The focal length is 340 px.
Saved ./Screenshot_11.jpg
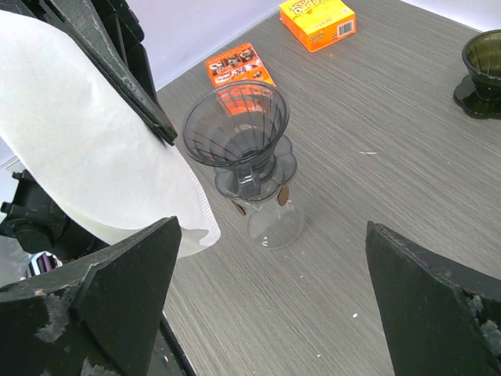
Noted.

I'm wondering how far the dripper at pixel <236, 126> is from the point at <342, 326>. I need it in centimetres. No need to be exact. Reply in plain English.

Going straight from the point at <342, 326> to the dripper at pixel <236, 126> covers 26 cm.

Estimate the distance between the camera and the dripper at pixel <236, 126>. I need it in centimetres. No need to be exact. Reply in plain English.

Measured from the camera, the dripper at pixel <236, 126> is 36 cm away.

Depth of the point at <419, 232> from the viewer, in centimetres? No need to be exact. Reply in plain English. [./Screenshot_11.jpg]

Along the camera's viewing axis, the point at <419, 232> is 42 cm out.

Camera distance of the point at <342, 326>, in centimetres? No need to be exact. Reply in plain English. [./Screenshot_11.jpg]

The camera is separated from the point at <342, 326> by 39 cm.

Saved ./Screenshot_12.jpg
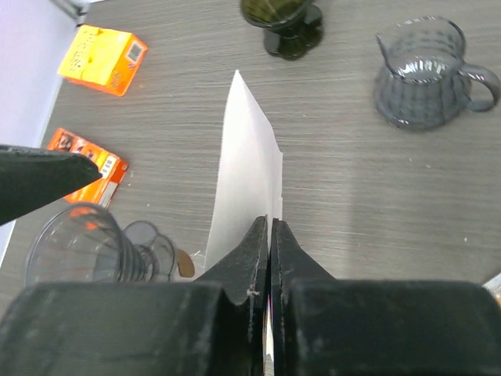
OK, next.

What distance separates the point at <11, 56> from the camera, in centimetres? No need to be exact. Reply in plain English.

From where the picture was taken, the point at <11, 56> is about 70 cm away.

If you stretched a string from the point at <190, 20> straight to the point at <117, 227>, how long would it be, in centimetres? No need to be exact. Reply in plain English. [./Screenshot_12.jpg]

The real-world distance between the point at <190, 20> and the point at <117, 227> is approximately 47 cm.

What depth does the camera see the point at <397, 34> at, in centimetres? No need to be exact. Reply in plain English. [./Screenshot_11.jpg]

Relative to the camera, the point at <397, 34> sits at a depth of 63 cm.

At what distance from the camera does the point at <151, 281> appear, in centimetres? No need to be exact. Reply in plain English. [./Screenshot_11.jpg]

The point at <151, 281> has a depth from the camera of 12 cm.

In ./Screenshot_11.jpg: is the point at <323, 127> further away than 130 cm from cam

no

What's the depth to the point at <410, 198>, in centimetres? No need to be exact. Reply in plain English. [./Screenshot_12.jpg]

The z-distance from the camera to the point at <410, 198> is 38 cm.

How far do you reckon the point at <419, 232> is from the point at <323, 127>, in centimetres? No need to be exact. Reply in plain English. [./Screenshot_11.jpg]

From the point at <419, 232> to the point at <323, 127> it is 23 cm.

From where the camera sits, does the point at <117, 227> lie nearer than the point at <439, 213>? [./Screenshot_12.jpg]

yes

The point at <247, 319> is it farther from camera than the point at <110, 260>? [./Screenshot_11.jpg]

yes

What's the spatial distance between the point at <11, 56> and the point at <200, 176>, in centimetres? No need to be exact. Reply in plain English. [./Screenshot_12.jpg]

In the real scene, the point at <11, 56> and the point at <200, 176> are separated by 50 cm, point to point.

